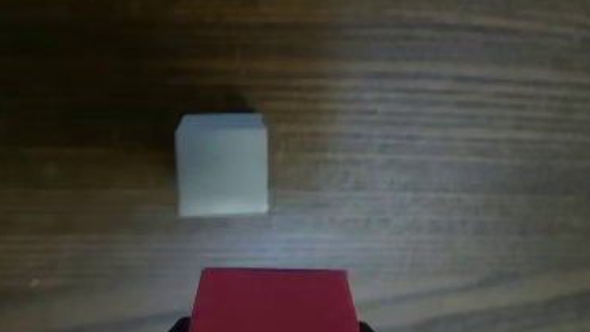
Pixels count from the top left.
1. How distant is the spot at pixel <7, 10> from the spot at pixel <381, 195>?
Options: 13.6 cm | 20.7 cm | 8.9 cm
13.6 cm
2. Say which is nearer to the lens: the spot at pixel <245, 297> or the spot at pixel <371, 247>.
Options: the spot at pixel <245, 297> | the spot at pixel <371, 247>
the spot at pixel <245, 297>
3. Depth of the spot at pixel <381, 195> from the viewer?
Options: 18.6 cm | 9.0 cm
18.6 cm
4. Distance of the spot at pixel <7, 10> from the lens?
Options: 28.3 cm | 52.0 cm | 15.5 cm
15.5 cm
